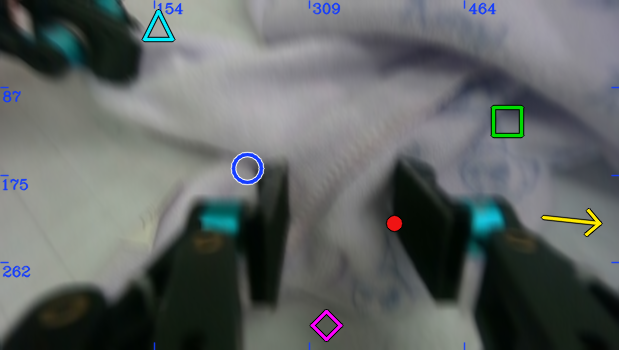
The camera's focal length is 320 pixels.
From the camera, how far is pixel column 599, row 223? approximately 0.12 m
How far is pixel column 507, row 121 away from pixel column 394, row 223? approximately 0.05 m
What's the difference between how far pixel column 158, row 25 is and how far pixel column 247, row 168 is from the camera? approximately 0.09 m
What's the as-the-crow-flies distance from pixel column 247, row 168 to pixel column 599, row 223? approximately 0.13 m
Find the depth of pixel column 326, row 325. approximately 0.11 m
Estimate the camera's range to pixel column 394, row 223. approximately 0.09 m
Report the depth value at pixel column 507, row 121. approximately 0.10 m
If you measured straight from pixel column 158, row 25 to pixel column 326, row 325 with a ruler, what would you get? approximately 0.21 m
